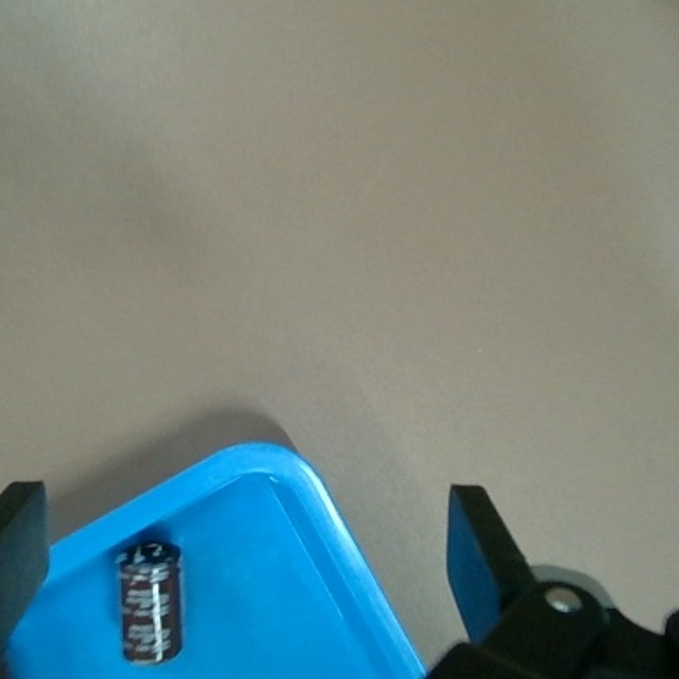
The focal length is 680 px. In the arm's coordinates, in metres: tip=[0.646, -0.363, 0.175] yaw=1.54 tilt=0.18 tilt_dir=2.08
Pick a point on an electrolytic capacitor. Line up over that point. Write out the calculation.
Electrolytic capacitor: at (150, 607)
Where the gripper would land: (216, 392)
Offset right in the image ~ -0.031 m
Offset up in the image ~ -0.085 m
Image right, in the arm's axes = (cos(yaw), sin(yaw)) = (cos(1.54), sin(1.54)) = (0.031, 1.000)
Image up, in the arm's axes = (-sin(yaw), cos(yaw)) = (-1.000, 0.031)
Move = offset right * image right + offset up * image up = -0.031 * (0.031, 1.000) + (-0.085) * (-1.000, 0.031) = (0.084, -0.034) m
Goal = tip + move = (0.646, -0.363) + (0.084, -0.034) = (0.730, -0.397) m
Distance to move = sqrt(0.084**2 + (-0.034)**2) = 0.091 m
Lined up to begin with (within 0.02 m)? 0.091 >= 0.02, so no
